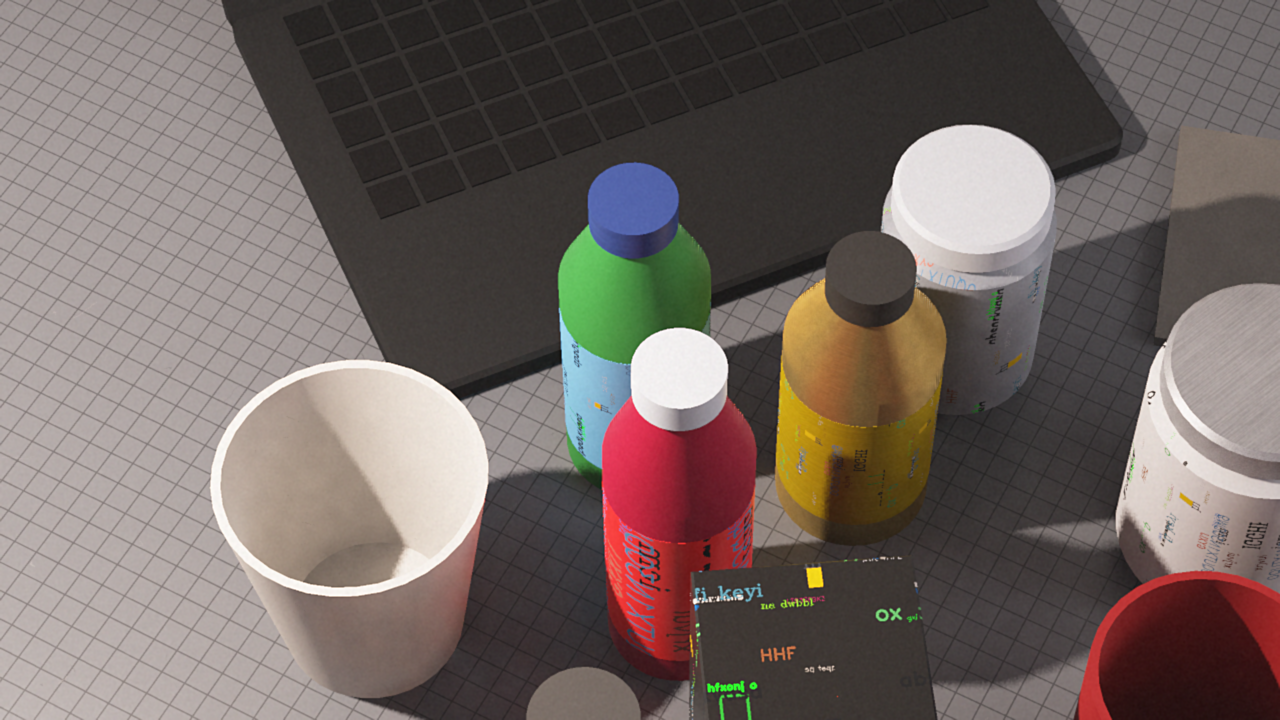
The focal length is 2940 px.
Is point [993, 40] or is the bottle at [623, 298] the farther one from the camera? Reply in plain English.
The more distant is point [993, 40].
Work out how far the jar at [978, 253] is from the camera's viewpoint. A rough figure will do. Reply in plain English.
The depth is 1.01 m.
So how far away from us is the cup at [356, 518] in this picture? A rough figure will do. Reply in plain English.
It's about 1.05 m away.
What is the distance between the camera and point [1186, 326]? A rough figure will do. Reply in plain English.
The camera is 0.98 m from point [1186, 326].
